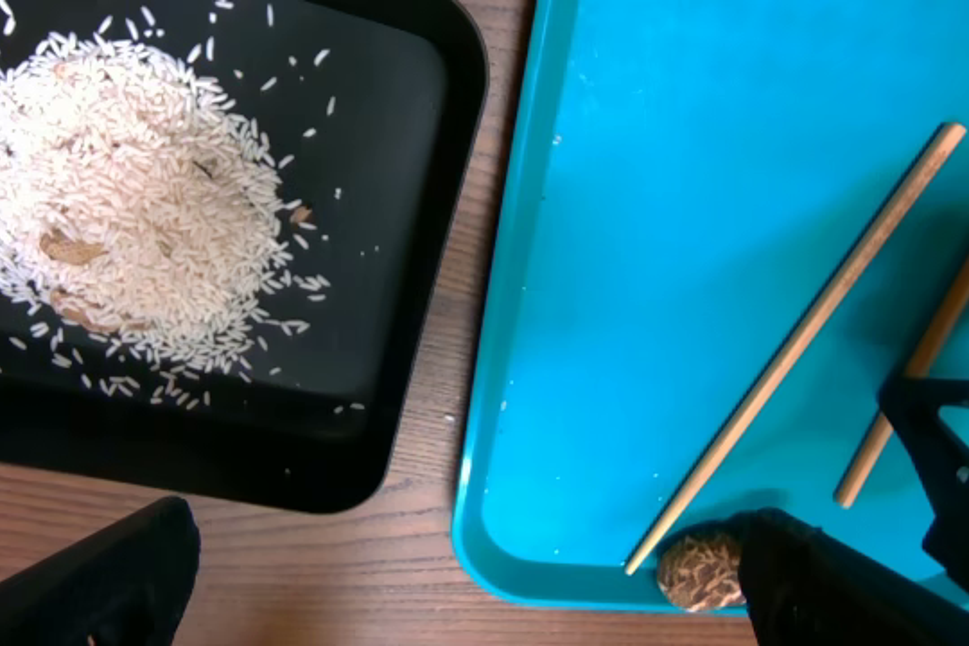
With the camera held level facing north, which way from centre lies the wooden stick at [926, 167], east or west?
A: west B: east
B
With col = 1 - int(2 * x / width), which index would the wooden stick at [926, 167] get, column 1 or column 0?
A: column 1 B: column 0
B
